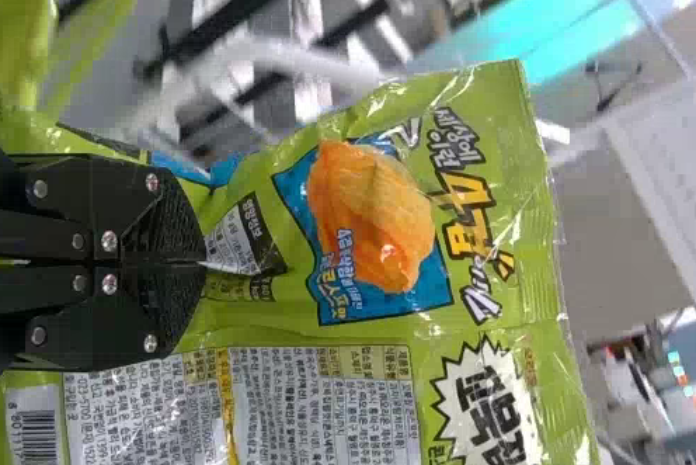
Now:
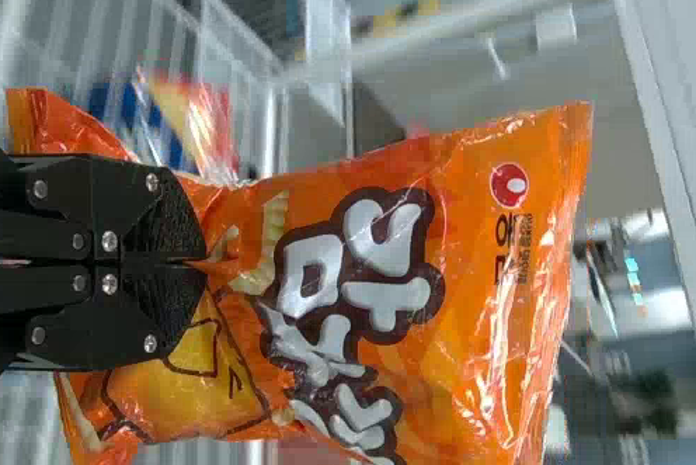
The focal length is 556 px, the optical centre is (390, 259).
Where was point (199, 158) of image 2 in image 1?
hidden
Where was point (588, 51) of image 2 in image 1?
[589, 168]
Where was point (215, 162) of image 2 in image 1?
hidden
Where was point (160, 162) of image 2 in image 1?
hidden
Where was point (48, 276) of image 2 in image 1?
on the gripper
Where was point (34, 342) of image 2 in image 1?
on the gripper
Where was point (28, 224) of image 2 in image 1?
on the gripper
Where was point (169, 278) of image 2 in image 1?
on the gripper
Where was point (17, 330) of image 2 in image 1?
on the gripper
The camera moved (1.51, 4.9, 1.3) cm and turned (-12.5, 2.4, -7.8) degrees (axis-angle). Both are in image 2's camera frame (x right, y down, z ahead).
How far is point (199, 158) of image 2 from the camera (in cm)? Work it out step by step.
In image 1: hidden, so can't triangulate
Depth ≈ 49.4 cm
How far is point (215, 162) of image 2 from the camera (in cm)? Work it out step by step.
In image 1: hidden, so can't triangulate
Depth ≈ 50.4 cm
